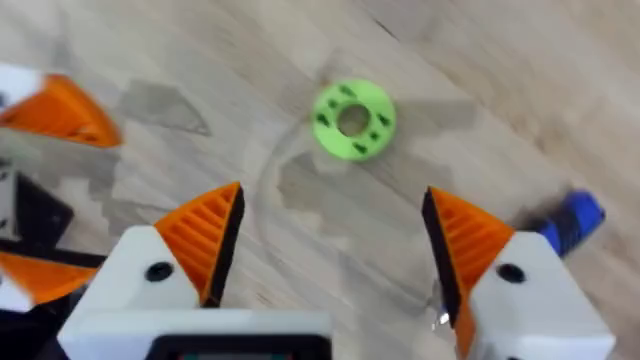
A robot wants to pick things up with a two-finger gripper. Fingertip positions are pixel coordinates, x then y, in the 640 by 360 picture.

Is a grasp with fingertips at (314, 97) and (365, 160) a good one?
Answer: Yes

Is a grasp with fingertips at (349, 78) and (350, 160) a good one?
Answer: Yes

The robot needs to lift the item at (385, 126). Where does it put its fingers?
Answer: [[345, 159], [360, 78]]

